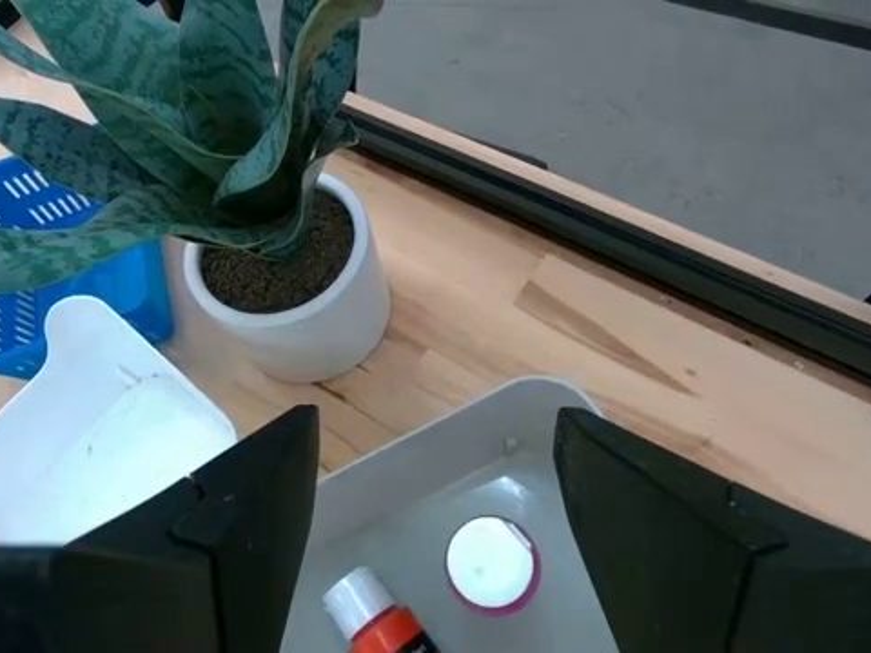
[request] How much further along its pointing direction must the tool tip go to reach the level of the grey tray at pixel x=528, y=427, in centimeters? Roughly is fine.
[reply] 14
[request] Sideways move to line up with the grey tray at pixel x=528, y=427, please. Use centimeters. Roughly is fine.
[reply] right 6
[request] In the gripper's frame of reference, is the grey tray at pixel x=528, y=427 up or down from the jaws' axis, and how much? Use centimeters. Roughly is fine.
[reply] down 8
